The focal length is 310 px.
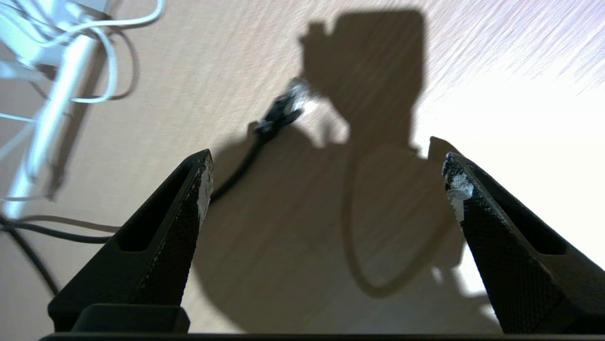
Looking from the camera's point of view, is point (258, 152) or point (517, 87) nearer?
point (517, 87)

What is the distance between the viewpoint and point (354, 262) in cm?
18.8

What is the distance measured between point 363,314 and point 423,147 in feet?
0.351

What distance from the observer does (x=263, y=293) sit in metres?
0.217

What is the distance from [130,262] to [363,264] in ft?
0.476

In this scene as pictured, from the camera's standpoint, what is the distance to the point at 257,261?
0.215 meters

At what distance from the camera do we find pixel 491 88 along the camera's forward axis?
15.0cm

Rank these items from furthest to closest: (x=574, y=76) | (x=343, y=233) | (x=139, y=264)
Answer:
(x=343, y=233) > (x=574, y=76) > (x=139, y=264)

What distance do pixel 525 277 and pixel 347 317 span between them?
5.52 inches

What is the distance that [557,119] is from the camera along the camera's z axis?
5.57 inches

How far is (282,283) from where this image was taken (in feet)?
0.688

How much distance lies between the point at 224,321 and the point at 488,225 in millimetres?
208

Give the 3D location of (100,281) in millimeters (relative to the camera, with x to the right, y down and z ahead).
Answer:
(-41, 21, 60)

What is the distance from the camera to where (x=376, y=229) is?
179 millimetres

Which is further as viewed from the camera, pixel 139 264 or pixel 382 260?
pixel 382 260

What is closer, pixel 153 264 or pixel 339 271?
pixel 153 264

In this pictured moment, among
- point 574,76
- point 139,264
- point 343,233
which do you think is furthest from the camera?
point 343,233

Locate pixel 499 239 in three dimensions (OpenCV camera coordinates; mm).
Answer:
(52, 17, 81)

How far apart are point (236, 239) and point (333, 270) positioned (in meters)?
0.072

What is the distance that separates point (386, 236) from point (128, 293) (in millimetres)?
145

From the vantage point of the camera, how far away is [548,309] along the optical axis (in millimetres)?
64

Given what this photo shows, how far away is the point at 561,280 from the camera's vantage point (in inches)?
2.49

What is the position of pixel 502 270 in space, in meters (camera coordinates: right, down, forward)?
(0.052, 0.025, 0.079)
